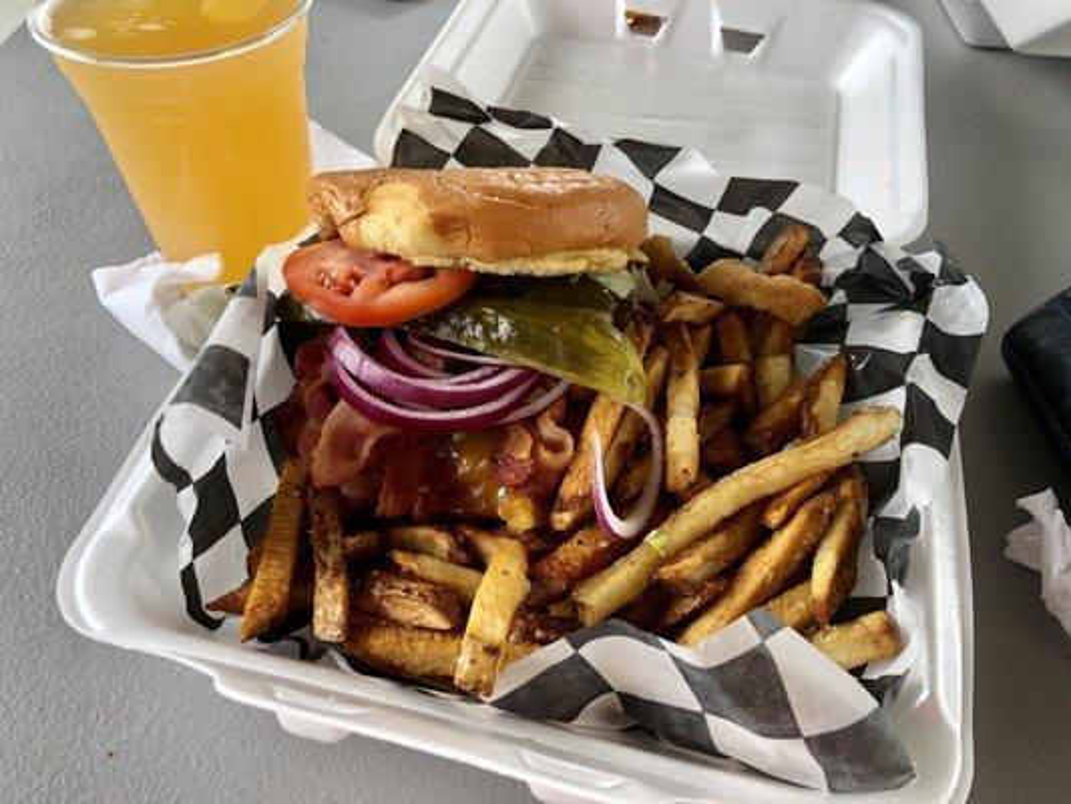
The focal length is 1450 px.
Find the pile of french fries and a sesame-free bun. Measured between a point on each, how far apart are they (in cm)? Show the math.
Pile of french fries: at (581, 575), depth ≈ 42.9 cm
Sesame-free bun: at (487, 216), depth ≈ 43.1 cm
Difference across the image ≈ 11.0 cm
Depth difference = 43.1 − 42.9 = 0.2 cm
Total distance = √(difference across the image² + depth difference²) = √(11.0² + 0.2²) = 11.0 cm
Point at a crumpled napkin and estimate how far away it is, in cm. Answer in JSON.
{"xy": [169, 284], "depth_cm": 53.0}
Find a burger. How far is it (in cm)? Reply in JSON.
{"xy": [465, 336], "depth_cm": 44.9}
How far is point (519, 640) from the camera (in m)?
0.413
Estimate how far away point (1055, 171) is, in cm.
69.1
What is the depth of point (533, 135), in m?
0.569
